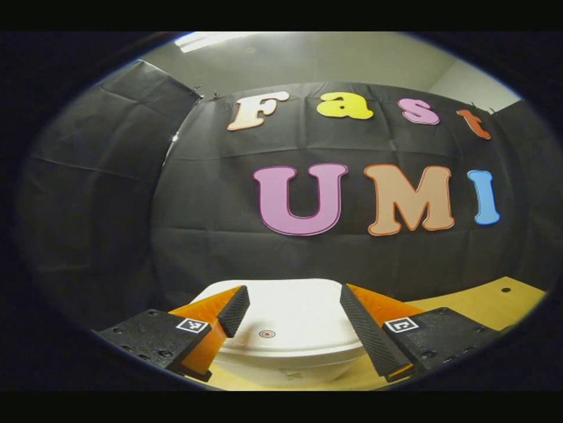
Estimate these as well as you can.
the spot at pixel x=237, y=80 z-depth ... 57.9 in
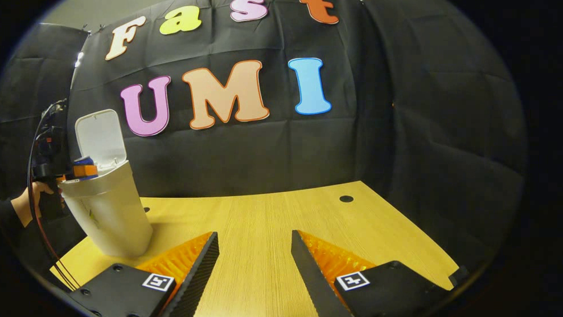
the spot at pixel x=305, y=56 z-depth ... 28.9 in
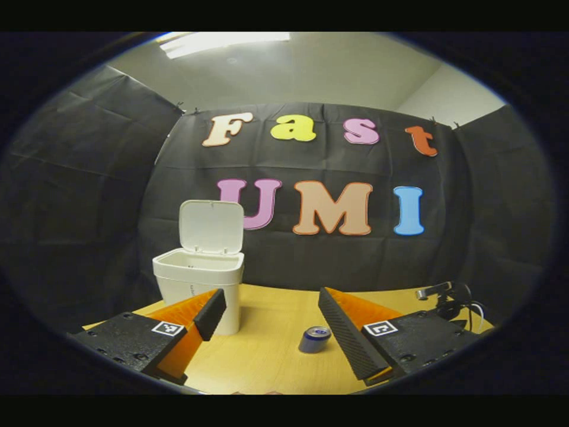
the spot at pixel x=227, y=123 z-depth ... 36.3 in
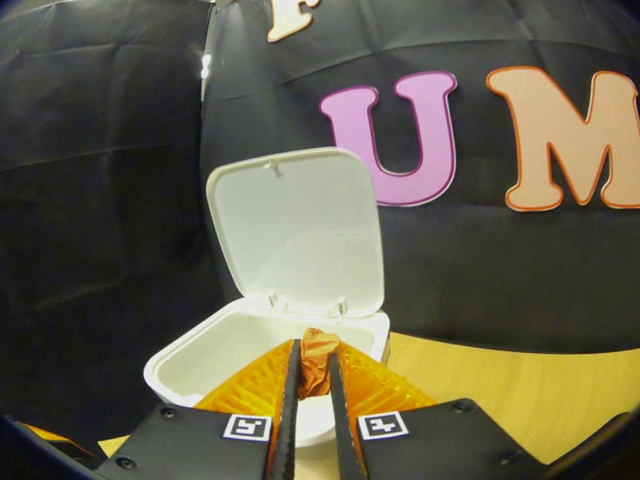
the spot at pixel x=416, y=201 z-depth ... 21.8 in
